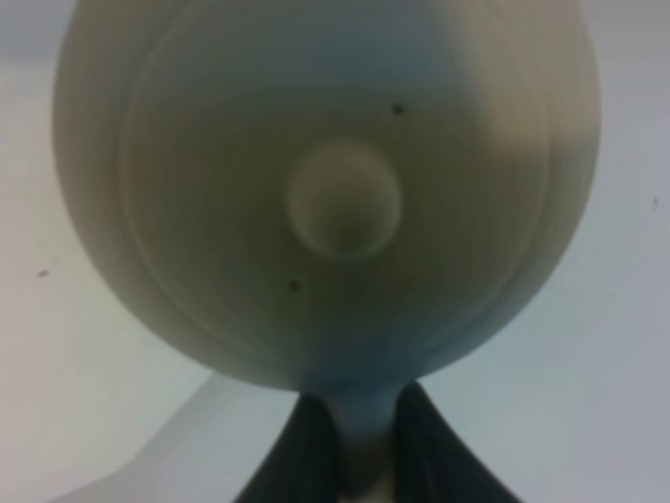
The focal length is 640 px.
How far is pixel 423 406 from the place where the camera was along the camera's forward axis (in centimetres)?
10.6

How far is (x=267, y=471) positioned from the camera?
0.291ft

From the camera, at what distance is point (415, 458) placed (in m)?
0.09

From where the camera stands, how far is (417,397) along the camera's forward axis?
11.0cm

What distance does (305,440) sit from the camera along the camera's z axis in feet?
0.31

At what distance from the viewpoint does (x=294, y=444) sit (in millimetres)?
95

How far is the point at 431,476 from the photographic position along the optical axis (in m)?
0.09
